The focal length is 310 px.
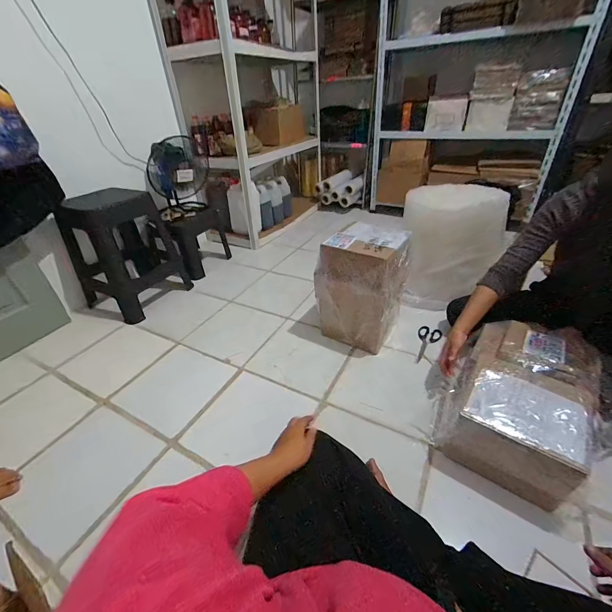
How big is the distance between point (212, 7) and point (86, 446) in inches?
69.11

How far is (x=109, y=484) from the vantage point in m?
0.858

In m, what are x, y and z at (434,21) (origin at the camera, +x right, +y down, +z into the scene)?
(0.736, -1.629, 1.748)

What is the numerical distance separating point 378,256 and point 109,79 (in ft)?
5.652

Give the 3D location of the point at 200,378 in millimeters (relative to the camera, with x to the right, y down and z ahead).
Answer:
(-367, 250, 1057)

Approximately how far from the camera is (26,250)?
116.8 cm

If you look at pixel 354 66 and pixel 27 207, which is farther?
pixel 354 66

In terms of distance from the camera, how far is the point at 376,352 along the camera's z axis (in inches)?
42.07

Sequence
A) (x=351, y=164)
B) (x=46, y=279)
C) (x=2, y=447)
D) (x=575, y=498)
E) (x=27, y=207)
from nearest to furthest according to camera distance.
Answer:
(x=575, y=498) → (x=2, y=447) → (x=27, y=207) → (x=46, y=279) → (x=351, y=164)

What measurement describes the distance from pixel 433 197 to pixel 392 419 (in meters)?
0.881

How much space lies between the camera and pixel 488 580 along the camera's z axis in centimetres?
49.9

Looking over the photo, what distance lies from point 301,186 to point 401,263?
169.8 centimetres

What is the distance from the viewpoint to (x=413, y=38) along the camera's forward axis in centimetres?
190.9

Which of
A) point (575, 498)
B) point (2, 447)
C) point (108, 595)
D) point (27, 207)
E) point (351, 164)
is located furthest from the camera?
point (351, 164)

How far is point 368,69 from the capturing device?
1.948m

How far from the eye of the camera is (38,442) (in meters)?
1.044

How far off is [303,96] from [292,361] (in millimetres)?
2050

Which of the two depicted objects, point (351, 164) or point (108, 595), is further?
point (351, 164)

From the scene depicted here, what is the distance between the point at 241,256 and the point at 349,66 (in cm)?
146.6

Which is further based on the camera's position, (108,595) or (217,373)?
(217,373)

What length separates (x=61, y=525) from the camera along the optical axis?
29.96 inches

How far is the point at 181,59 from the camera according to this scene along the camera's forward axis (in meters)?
1.455

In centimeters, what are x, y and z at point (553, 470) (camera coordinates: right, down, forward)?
(49.3, 32.7, 60.7)
